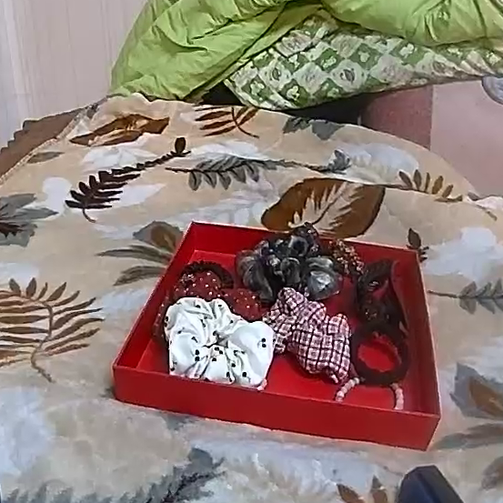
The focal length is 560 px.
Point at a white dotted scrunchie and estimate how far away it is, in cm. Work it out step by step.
Pixel: (216, 347)
Endpoints: (164, 332), (275, 350)
Apparent span = √((275 − 164)² + (350 − 332)²) = 112 px
True span ≈ 8.1 cm
Depth = focal length × true span / apparent span = 560 × 8.1 / 112 = 40.5 cm
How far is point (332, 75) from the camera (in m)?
0.76
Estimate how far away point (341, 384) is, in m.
0.43
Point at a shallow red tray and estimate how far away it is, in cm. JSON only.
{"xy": [261, 408], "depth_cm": 39.3}
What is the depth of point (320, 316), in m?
0.46
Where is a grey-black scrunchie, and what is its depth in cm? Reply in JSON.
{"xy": [288, 261], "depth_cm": 49.6}
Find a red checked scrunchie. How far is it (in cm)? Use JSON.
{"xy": [311, 334], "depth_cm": 43.2}
